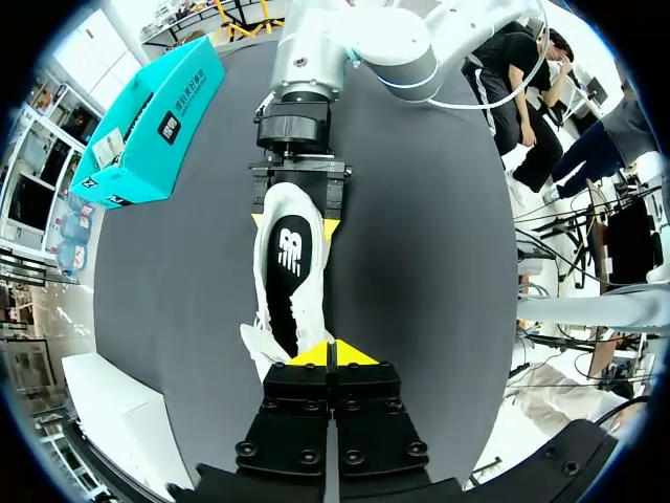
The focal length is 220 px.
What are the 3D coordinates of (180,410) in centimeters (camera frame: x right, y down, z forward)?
(-29.8, 30.0, 27.4)

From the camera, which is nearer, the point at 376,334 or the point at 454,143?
the point at 376,334

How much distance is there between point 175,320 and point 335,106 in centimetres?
50.0

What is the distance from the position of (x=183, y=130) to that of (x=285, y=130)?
34.0 cm

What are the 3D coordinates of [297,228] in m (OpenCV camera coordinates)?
(-0.046, -0.036, 0.284)

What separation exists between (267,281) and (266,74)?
503mm

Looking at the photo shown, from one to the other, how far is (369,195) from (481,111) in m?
0.417

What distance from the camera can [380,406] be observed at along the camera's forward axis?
6.6 cm

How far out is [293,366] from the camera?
8.7cm

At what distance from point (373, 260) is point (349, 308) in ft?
0.253

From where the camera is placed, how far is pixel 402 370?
0.951 ft

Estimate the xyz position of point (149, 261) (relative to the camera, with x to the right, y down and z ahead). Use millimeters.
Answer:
(-359, 9, 322)

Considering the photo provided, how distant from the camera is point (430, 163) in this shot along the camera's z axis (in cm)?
34.3

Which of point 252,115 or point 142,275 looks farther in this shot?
point 252,115

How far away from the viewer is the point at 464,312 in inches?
11.86

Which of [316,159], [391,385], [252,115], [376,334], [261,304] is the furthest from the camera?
[252,115]

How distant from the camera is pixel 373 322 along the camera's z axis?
303 millimetres

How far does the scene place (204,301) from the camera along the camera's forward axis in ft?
1.016

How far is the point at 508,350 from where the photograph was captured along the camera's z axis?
11.27 inches

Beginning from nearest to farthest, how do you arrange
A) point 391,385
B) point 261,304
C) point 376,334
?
1. point 391,385
2. point 261,304
3. point 376,334

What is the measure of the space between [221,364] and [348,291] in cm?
23.6

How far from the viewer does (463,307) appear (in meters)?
0.303
